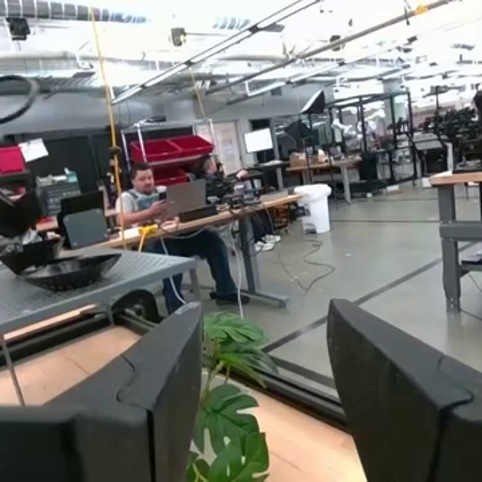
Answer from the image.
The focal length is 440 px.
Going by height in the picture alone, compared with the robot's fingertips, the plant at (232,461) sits lower.
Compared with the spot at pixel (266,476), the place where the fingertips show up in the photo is higher.
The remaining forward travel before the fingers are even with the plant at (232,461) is 12 cm.
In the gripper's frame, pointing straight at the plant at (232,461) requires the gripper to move down.
